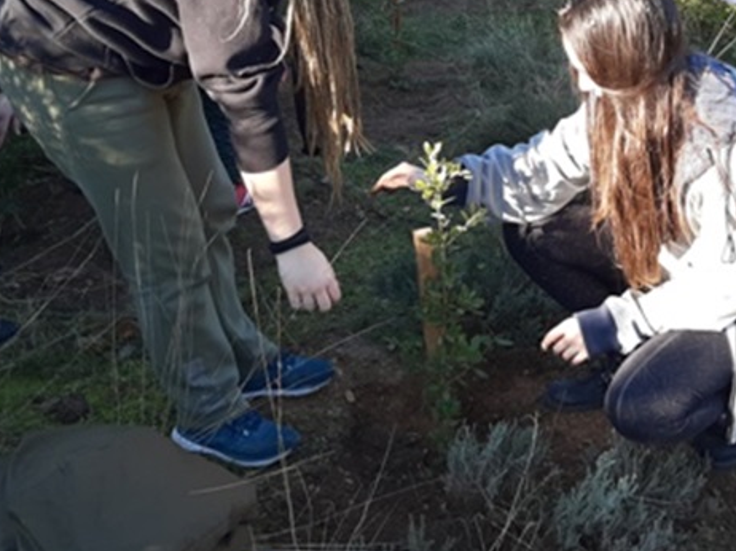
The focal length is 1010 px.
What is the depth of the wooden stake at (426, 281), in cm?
233.6
